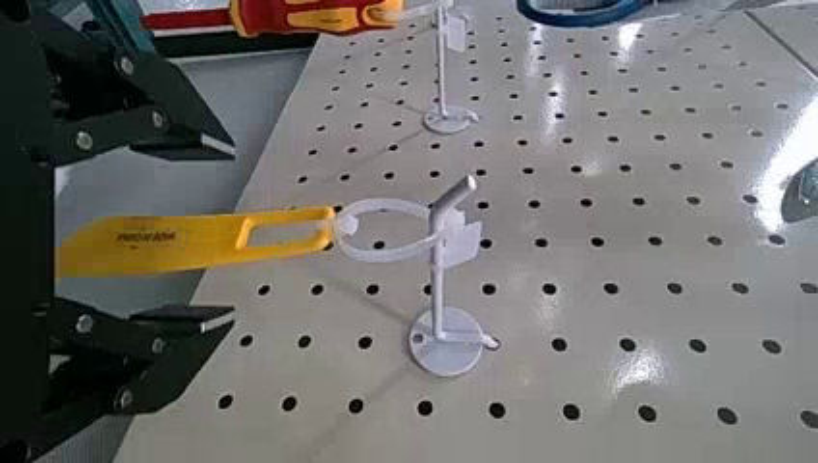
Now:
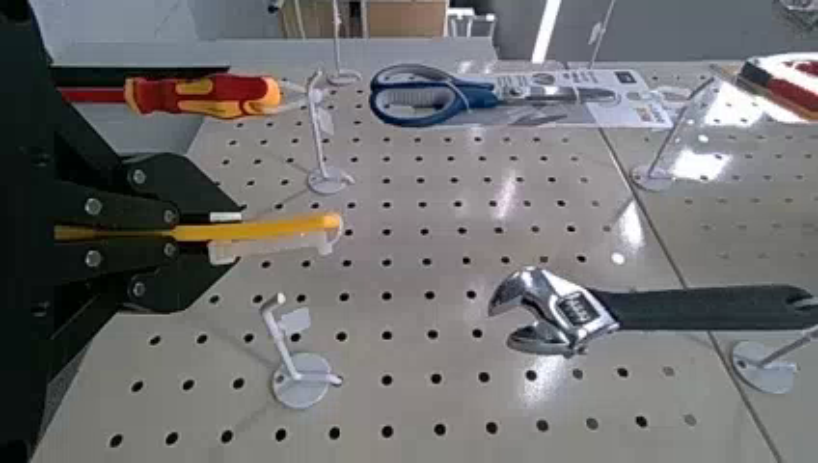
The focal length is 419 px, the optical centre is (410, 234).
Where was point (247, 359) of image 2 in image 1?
[374, 314]
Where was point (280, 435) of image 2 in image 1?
[425, 408]
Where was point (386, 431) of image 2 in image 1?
[570, 411]
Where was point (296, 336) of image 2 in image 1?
[429, 287]
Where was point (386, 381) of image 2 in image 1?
[559, 345]
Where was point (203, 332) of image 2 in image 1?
[318, 282]
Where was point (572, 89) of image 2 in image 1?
out of view
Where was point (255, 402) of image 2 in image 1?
[388, 366]
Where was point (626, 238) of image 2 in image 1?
out of view
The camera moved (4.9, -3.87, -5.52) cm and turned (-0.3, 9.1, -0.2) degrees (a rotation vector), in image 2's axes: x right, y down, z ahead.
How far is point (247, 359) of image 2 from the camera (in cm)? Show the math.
Match in image 1: (374, 314)
Lens distortion: small
Corrected for the turn = (374, 314) rotated by (0.3, -9.1, 0.2) degrees = (305, 314)
Disparity in x = 305 - 247 = 58 px
Pixels from centre = 305 - 410 = -105 px
Depth = (focal length * move right - pixels from centre * move ahead) / disparity = (419 * 4.9 - (-105) * (-5.52)) / 58 = (2053.1 - 579.6) / 58 = 1473.5 / 58 = 25.4 cm
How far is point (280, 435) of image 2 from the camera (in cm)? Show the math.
Match in image 1: (425, 408)
Lens distortion: small
Corrected for the turn = (425, 408) rotated by (0.3, -9.1, 0.2) degrees = (358, 407)
Disparity in x = 358 - 280 = 78 px
Pixels from centre = 358 - 410 = -52 px
Depth = (focal length * move right - pixels from centre * move ahead) / disparity = (419 * 4.9 - (-52) * (-5.52)) / 78 = (2053.1 - 287.04) / 78 = 1766.06 / 78 = 22.6 cm
